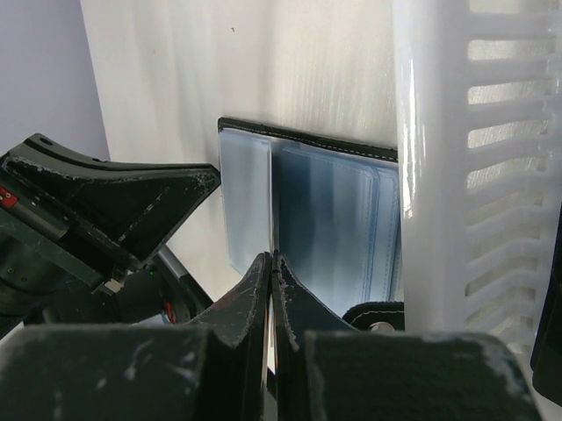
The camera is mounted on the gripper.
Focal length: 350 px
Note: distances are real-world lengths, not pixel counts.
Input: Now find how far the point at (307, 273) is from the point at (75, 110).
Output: 23 inches.
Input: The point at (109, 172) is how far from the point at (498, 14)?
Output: 8 inches.
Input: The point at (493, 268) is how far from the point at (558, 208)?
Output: 1 inch.
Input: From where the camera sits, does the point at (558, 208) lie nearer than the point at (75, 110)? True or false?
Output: True.
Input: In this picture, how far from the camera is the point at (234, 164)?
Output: 8 inches.
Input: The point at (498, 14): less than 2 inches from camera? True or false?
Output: False.
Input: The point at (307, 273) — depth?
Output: 7 inches.
